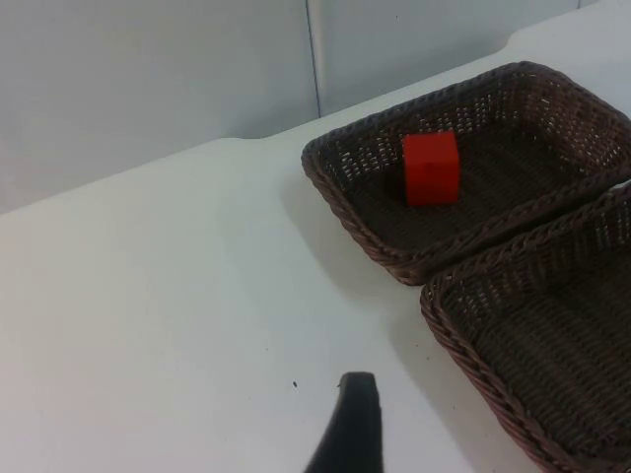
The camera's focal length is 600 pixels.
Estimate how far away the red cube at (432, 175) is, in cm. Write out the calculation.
Actual size ≈ 6.6 cm
Endpoints: (429, 134), (434, 203)
Size in pixels = √((434 - 429)² + (203 - 134)²) = 69 px
Depth = focal length · actual size / size in pixels = 600 · 6.6 / 69 = 57.4 cm
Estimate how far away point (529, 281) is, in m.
0.507
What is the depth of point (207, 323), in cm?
54.6
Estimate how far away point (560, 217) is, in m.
0.513
